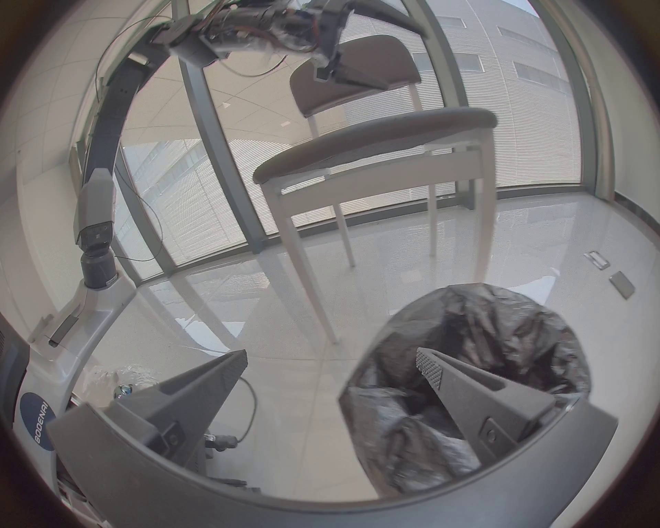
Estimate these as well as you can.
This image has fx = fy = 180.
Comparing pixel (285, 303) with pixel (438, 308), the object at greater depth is pixel (285, 303).
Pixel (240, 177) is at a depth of 110 centimetres.
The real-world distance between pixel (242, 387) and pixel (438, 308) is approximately 52 centimetres.
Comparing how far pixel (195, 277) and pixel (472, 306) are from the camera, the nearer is pixel (472, 306).
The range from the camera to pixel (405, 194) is 104 centimetres.
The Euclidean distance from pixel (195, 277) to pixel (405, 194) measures 173 centimetres.
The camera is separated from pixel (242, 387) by 40 centimetres.
